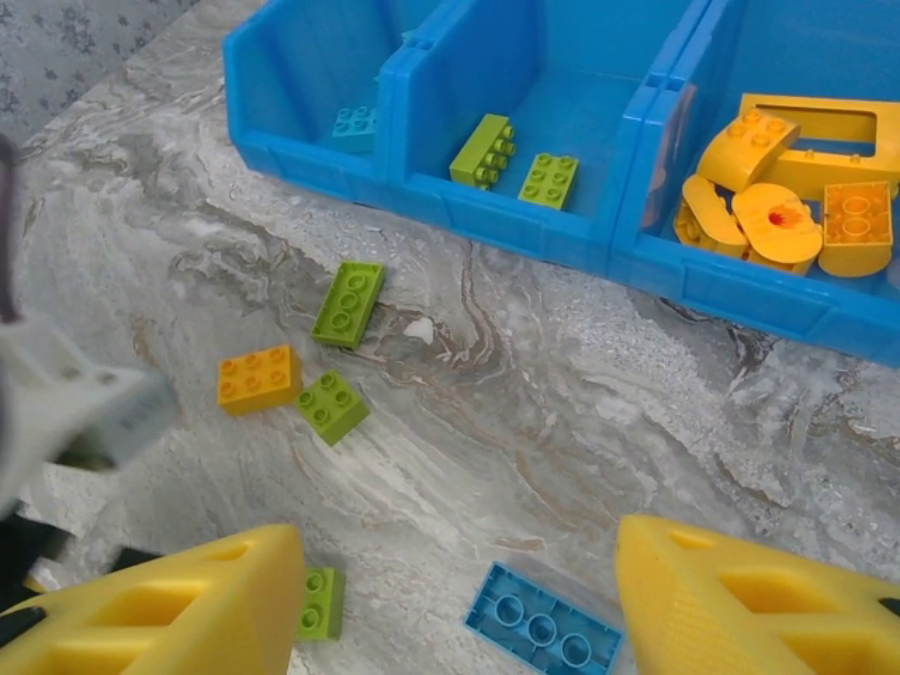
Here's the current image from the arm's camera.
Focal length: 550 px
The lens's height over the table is 29.5 cm.
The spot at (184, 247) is 0.0 cm above the table.
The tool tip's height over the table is 19.8 cm.
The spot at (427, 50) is 11.2 cm above the table.
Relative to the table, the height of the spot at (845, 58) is 4.8 cm.
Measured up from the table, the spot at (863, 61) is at 4.7 cm.
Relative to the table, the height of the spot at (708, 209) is 3.5 cm.
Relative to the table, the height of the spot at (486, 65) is 6.4 cm.
